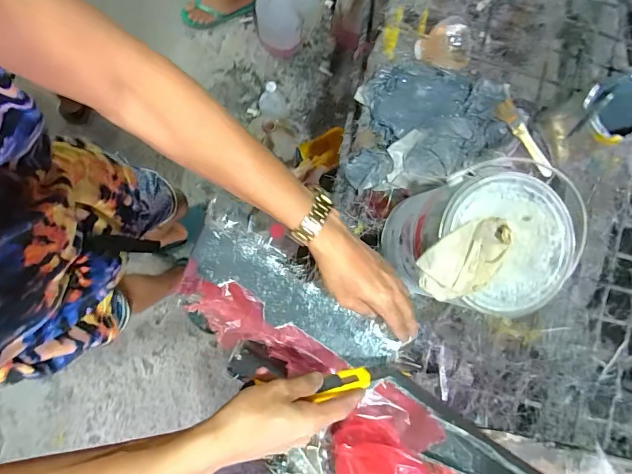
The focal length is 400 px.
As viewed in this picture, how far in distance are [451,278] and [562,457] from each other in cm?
44.0

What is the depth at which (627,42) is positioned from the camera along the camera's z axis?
0.688 metres

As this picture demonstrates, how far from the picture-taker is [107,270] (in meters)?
0.576

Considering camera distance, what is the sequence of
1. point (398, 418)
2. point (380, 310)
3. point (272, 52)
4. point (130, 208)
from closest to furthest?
point (380, 310), point (398, 418), point (130, 208), point (272, 52)

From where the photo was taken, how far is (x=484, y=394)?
0.661 meters

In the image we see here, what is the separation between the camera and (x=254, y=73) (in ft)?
4.451

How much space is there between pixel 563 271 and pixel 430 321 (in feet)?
0.762

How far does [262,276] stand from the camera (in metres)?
0.535

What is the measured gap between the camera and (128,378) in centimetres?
127.5

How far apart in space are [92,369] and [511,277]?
1.284 meters

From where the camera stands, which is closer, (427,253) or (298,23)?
(427,253)

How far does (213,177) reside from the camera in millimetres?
371

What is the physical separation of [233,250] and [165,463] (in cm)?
27.0

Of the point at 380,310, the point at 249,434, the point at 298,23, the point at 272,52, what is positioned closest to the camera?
the point at 249,434

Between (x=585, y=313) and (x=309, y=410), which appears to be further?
(x=585, y=313)

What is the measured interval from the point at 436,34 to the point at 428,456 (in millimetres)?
634

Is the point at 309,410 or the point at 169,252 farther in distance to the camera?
the point at 169,252

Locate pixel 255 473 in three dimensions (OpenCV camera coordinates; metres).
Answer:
(-0.190, 0.748, 1.282)

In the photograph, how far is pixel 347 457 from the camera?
493 mm

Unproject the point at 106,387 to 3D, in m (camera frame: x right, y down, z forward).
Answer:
(-0.652, 0.469, 1.262)

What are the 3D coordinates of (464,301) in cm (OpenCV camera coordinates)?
(16.4, 7.1, 44.7)

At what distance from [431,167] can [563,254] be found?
24.9cm

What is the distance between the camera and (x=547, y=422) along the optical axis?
2.166 feet
